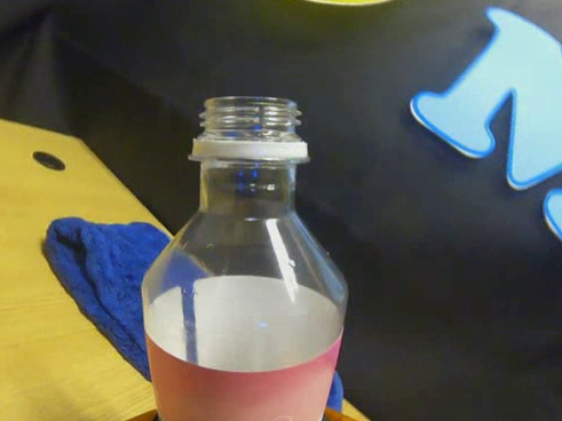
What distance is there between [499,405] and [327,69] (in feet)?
1.83

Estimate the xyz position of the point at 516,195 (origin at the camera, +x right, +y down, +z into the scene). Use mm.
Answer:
(286, -33, 380)

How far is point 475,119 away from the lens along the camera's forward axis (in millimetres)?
407

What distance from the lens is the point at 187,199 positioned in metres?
0.55

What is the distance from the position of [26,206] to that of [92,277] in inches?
7.49

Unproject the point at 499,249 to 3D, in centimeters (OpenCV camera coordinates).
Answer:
(26.2, 4.2, 38.0)

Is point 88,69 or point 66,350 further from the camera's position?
point 88,69

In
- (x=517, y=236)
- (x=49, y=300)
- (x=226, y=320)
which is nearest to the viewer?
(x=226, y=320)

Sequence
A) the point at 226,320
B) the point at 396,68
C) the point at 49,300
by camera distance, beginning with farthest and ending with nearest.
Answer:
the point at 396,68
the point at 49,300
the point at 226,320

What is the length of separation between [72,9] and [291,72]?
0.71 m

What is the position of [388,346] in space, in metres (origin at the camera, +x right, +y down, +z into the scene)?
(0.137, 0.183, 0.410)

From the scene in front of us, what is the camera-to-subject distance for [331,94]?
480 millimetres

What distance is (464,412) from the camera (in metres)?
0.36

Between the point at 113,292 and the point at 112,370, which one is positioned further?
the point at 113,292

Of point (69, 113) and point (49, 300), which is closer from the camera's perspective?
point (49, 300)

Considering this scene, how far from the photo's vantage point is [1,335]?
19.4 centimetres

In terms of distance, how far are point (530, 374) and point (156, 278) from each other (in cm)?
47.2

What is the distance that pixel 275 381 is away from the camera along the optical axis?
0.08m

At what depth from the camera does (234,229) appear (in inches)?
3.61

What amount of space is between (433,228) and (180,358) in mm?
390

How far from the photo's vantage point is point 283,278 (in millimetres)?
88

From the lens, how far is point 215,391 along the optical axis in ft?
0.26

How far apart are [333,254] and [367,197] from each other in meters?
0.09
